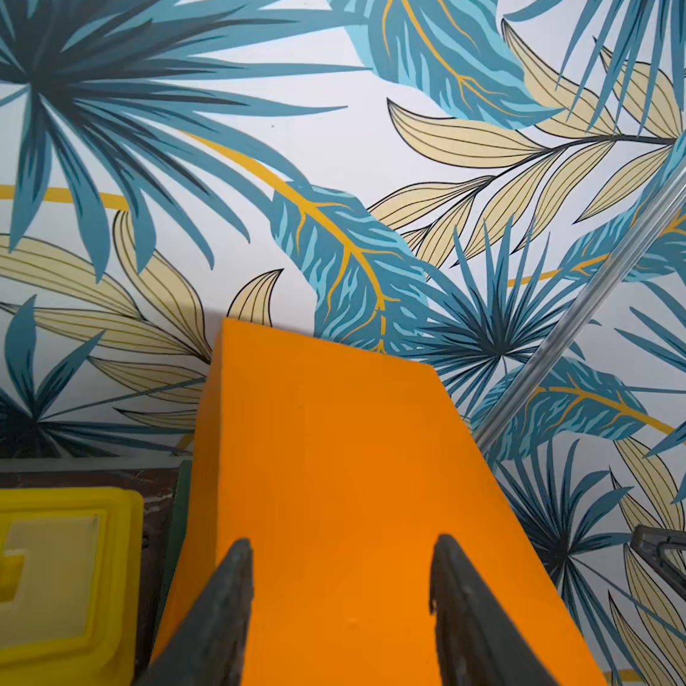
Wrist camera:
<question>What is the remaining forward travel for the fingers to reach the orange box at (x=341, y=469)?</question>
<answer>0.159 m</answer>
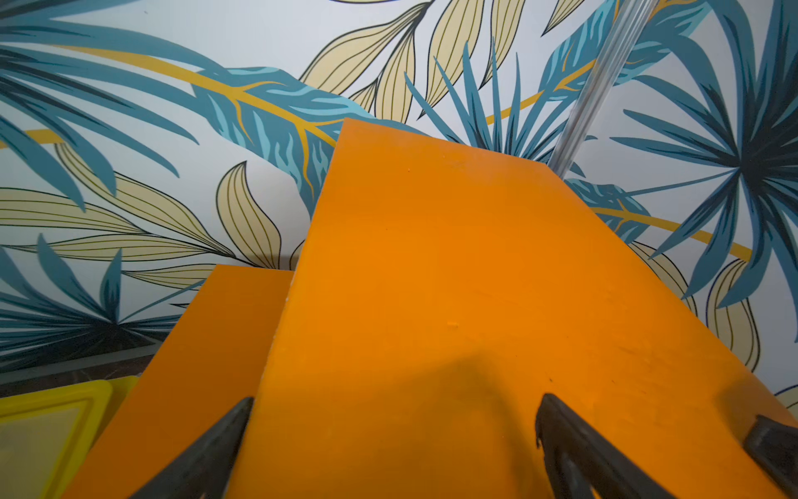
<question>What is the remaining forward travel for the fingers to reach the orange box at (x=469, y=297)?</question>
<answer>0.054 m</answer>
